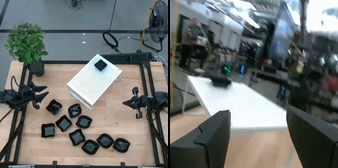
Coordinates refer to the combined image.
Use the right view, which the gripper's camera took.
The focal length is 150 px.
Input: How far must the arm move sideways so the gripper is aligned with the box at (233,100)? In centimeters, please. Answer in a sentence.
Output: The horizontal offset in the image from the tool tip to the box at (233,100) is 3.6 cm left.
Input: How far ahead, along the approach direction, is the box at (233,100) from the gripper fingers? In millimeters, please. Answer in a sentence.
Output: The remaining forward travel before the fingers are even with the box at (233,100) is 246 mm.
